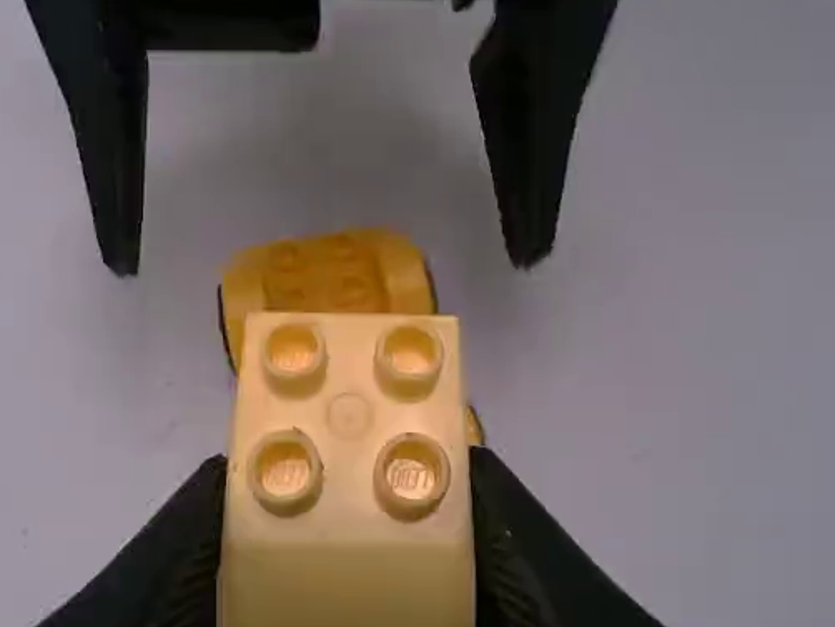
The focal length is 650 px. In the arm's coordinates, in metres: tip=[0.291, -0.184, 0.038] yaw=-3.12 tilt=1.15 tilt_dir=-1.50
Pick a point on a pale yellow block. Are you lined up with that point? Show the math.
Pale yellow block: at (350, 524)
Going straight down, the gripper lands at: (350, 488)
Error right in the picture ≈ 0.002 m
Error up in the picture ≈ -0.009 m
Picture right, in the arm's axes = (cos(yaw), sin(yaw)) = (cos(-3.12), sin(-3.12)) = (-1.000, -0.022)
Picture up, in the arm's axes = (-sin(yaw), cos(yaw)) = (0.022, -1.000)
Move = error right * picture right + error up * picture up = 0.002 * (-1.000, -0.022) + (-0.009) * (0.022, -1.000) = (-0.002, 0.009) m
New position = tip + move = (0.291, -0.184) + (-0.002, 0.009) = (0.289, -0.175) m
Distance to move = sqrt((-0.002)^2 + 0.009^2) = 0.009 m
Lined up (within 0.02 m)? 0.009 < 0.02, so yes
